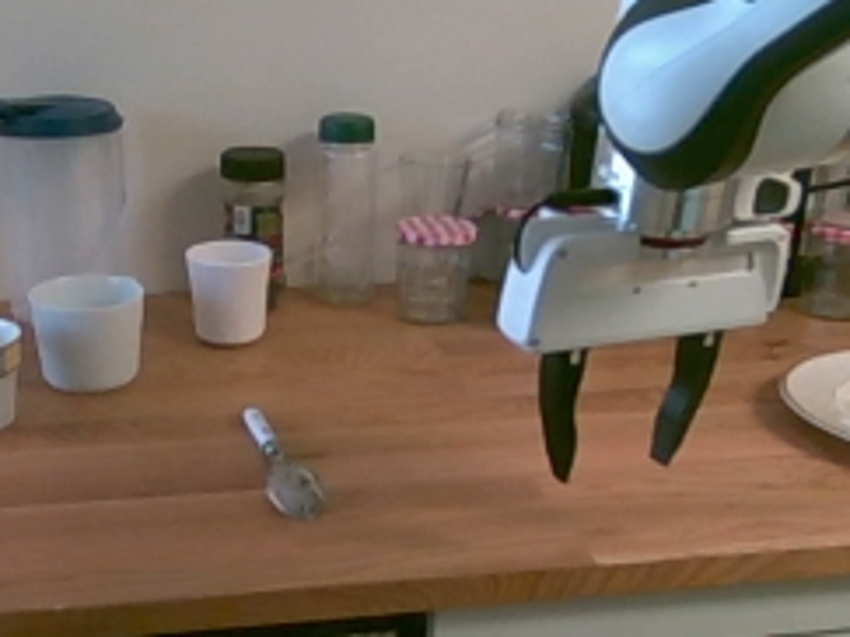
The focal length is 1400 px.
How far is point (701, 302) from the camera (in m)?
0.884
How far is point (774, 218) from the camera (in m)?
0.860
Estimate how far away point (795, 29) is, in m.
0.629
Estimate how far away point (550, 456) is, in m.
0.919
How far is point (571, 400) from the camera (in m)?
0.884
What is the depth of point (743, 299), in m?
0.897
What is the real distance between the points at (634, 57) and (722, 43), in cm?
4.6
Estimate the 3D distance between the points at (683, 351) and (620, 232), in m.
0.122
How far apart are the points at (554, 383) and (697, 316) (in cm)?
10.0
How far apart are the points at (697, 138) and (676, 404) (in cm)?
29.0
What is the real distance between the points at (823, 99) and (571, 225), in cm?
17.3
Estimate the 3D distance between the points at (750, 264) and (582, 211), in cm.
13.5
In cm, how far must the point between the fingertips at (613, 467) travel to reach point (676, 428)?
4.9
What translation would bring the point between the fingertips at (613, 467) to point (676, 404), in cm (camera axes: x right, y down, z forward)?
4.1, -4.2, -0.6
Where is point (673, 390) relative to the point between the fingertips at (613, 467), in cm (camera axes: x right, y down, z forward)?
3.9, -5.1, -0.4
